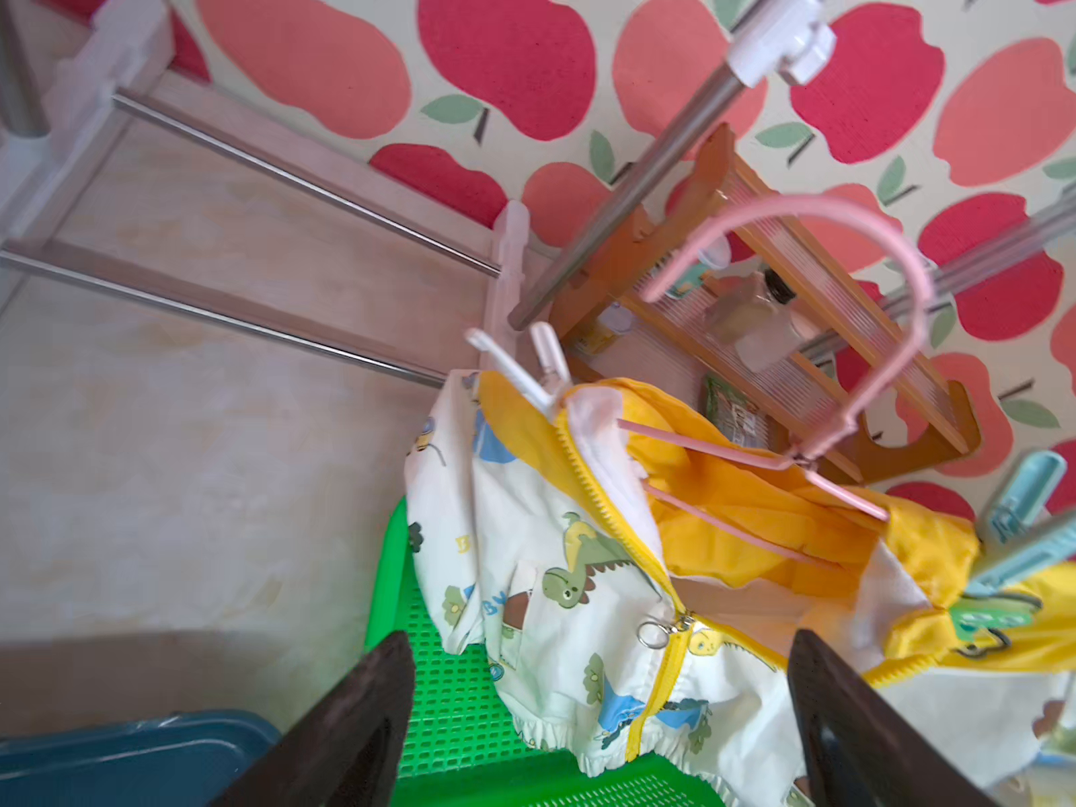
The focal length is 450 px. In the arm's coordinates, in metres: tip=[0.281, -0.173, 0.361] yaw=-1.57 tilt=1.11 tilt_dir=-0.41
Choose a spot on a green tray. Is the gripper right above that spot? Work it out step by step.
Green tray: at (447, 691)
Spot straight below the gripper: (307, 656)
Error right in the picture: about 0.109 m
Error up in the picture: about -0.024 m
Picture right, in the arm's axes = (cos(yaw), sin(yaw)) = (cos(-1.57), sin(-1.57)) = (0.001, -1.000)
Picture up, in the arm's axes = (-sin(yaw), cos(yaw)) = (1.000, 0.001)
Move = error right * picture right + error up * picture up = 0.109 * (0.001, -1.000) + (-0.024) * (1.000, 0.001) = (-0.024, -0.109) m
Goal = tip + move = (0.281, -0.173) + (-0.024, -0.109) = (0.257, -0.282) m
Distance to move = sqrt((-0.024)^2 + (-0.109)^2) = 0.112 m
Lined up (within 0.02 m)? 0.112 >= 0.02, so no
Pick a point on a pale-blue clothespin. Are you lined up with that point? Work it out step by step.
Pale-blue clothespin: at (1056, 532)
Spot straight below the gripper: (307, 656)
Error right in the picture: about 0.143 m
Error up in the picture: about 0.032 m
Picture right, in the arm's axes = (cos(yaw), sin(yaw)) = (cos(-1.57), sin(-1.57)) = (0.001, -1.000)
Picture up, in the arm's axes = (-sin(yaw), cos(yaw)) = (1.000, 0.001)
Move = error right * picture right + error up * picture up = 0.143 * (0.001, -1.000) + 0.032 * (1.000, 0.001) = (0.032, -0.143) m
Goal = tip + move = (0.281, -0.173) + (0.032, -0.143) = (0.313, -0.316) m
Distance to move = sqrt(0.032^2 + (-0.143)^2) = 0.147 m
Lined up (within 0.02 m)? 0.147 >= 0.02, so no
